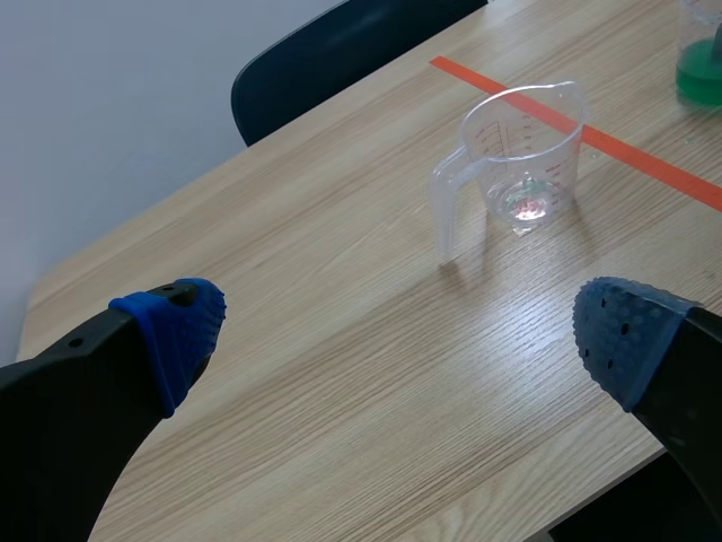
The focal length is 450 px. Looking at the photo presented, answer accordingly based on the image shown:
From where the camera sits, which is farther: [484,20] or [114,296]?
[484,20]

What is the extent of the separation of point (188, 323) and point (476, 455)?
0.777 ft

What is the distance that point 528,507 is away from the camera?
25.4cm

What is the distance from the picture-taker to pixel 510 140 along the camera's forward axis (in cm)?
38.8

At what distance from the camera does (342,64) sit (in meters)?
0.675

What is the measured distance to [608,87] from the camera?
1.487 ft

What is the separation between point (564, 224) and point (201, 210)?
44.4cm

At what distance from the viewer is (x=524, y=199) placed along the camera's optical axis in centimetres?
35.2

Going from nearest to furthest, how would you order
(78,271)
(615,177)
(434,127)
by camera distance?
(615,177) → (434,127) → (78,271)

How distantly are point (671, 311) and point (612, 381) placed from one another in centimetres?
2.3

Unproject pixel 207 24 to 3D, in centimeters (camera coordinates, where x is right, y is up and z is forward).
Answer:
(-23.8, 38.7, 66.2)

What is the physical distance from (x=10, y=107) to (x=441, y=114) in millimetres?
559

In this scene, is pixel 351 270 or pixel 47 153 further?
pixel 47 153

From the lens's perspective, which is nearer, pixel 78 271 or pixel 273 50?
pixel 78 271

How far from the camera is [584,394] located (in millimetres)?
280

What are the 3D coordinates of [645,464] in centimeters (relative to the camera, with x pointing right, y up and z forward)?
(15.9, -10.4, 24.8)

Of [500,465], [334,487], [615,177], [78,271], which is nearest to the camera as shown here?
[500,465]

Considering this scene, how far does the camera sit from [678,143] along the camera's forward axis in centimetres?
37.6

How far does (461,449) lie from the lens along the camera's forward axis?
28.6 cm

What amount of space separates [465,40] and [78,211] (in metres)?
0.627

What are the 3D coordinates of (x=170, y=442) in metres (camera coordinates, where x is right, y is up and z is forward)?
(-0.163, -0.136, 0.370)

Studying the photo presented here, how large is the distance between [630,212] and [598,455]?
0.197m

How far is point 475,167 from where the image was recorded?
0.330m
